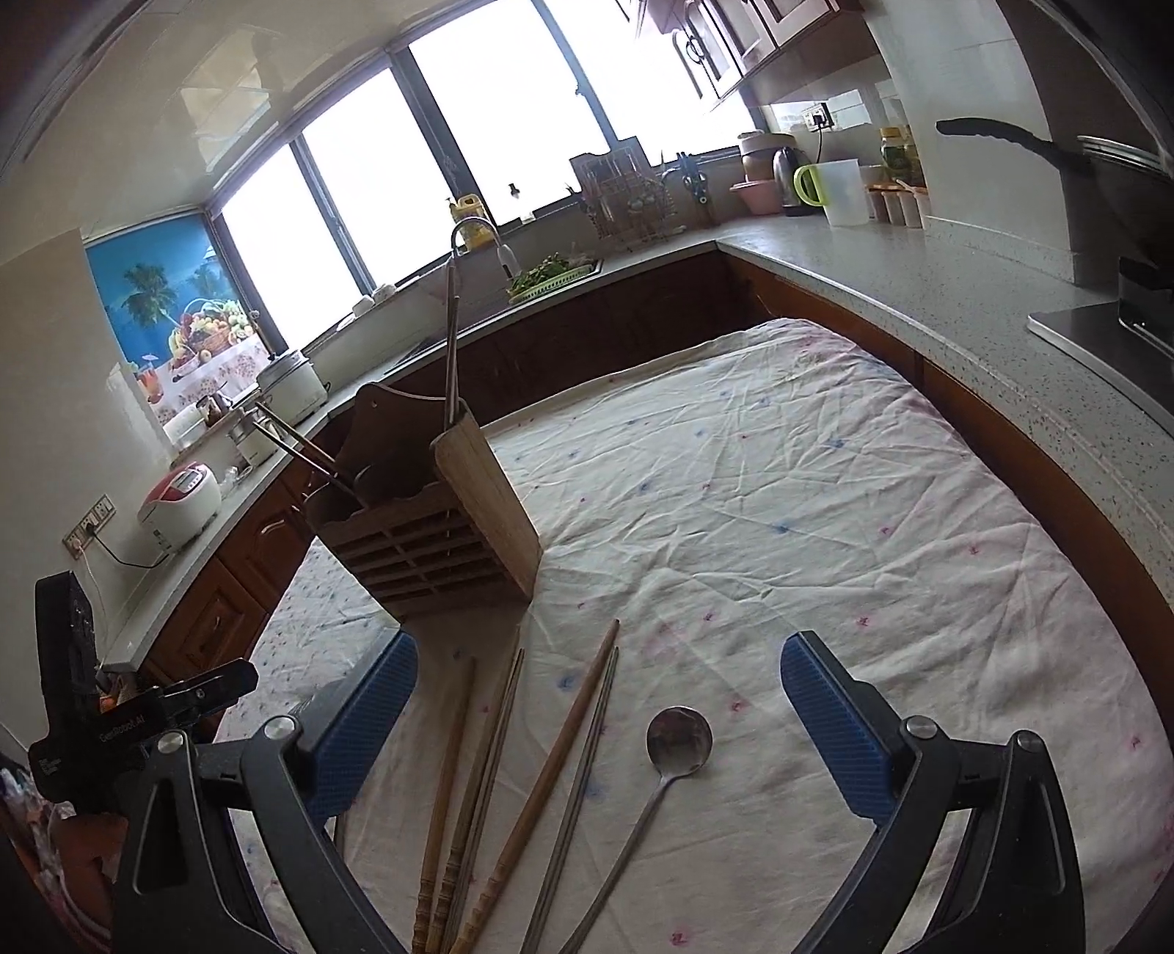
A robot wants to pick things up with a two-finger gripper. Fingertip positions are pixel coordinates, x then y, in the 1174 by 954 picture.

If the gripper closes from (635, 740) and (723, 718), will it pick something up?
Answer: Yes

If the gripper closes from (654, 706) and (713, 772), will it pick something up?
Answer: No

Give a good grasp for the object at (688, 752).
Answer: [[634, 770], [724, 710]]

